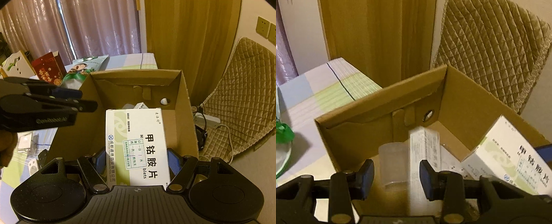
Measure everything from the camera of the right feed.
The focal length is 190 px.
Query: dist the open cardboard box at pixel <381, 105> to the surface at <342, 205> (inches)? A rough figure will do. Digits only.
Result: 7
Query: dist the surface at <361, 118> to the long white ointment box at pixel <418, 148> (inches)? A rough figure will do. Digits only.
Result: 3
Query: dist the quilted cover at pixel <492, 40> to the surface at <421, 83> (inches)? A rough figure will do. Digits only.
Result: 17
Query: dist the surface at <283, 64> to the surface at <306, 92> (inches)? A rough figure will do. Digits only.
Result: 37
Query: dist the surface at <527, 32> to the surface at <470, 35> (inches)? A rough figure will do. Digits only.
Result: 8
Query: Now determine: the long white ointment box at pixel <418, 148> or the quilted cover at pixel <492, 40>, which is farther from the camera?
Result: quilted cover
